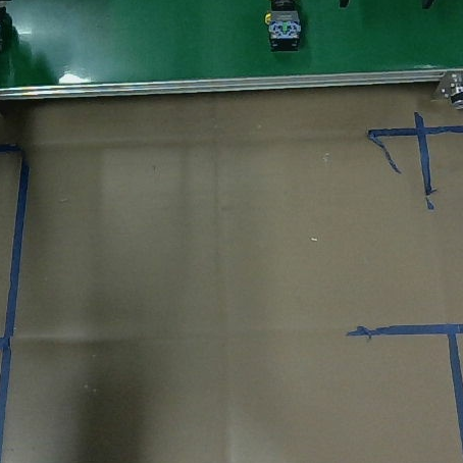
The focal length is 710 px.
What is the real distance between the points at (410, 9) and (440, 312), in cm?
35.9
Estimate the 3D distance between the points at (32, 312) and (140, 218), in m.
0.162
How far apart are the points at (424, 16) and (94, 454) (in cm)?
62.3
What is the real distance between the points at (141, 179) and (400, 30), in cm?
36.3
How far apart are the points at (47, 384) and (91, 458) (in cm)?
9.0
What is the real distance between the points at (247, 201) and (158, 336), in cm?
18.7
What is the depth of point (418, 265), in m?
0.805
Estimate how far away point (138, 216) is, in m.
0.849
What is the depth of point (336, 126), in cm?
88.3
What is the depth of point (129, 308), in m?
0.803
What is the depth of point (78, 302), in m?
0.806
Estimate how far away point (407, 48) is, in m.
0.844
